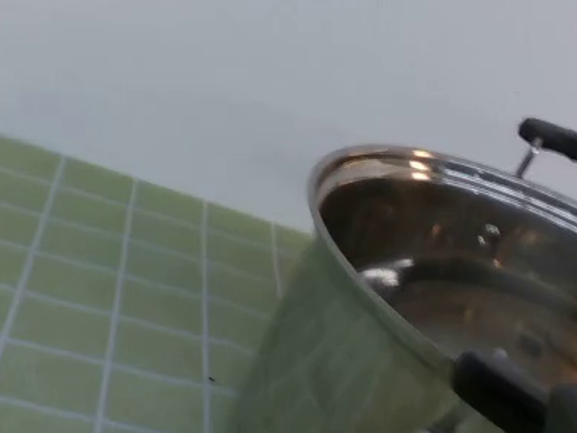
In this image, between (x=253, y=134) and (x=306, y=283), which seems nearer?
(x=306, y=283)

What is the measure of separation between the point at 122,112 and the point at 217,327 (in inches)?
6.89

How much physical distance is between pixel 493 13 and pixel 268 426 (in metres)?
0.320

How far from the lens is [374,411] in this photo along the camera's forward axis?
30.5 centimetres

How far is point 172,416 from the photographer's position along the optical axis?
1.349 feet

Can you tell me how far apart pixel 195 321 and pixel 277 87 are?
0.573ft

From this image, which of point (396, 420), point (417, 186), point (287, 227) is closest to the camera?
point (396, 420)

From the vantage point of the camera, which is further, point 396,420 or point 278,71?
point 278,71

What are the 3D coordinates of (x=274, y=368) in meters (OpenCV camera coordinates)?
(-0.006, 0.063, 0.365)

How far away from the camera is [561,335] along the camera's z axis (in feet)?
1.531

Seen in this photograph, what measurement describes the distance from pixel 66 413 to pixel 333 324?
0.138 metres

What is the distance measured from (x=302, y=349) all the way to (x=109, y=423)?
0.107 m

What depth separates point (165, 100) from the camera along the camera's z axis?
22.84 inches

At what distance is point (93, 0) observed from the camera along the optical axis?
0.546 m

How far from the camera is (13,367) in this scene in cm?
40.0

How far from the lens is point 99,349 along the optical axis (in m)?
0.433

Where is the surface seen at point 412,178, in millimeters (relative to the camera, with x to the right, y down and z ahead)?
(63, -19, 451)

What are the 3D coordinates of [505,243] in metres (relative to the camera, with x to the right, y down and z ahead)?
(0.115, 0.015, 0.477)

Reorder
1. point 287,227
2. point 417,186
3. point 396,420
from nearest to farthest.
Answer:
point 396,420 < point 417,186 < point 287,227

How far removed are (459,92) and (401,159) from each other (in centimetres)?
16.0

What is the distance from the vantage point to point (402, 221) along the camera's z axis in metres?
0.459

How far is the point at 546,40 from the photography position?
1.859 ft

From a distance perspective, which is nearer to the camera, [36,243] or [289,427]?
[289,427]
